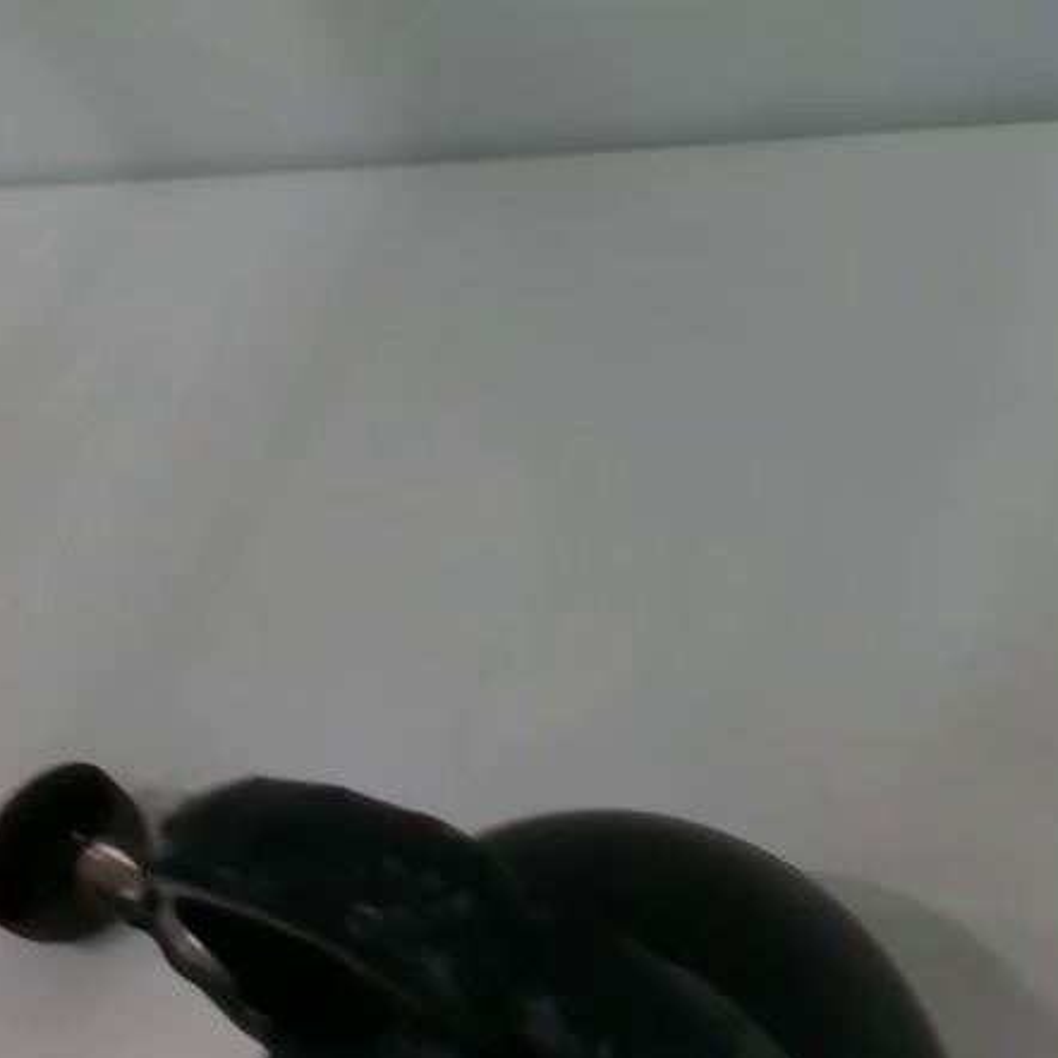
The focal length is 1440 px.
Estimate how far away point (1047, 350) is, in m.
0.41
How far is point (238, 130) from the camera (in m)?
0.68
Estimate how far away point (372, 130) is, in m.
0.64
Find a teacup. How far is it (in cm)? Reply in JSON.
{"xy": [49, 853], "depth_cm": 43.4}
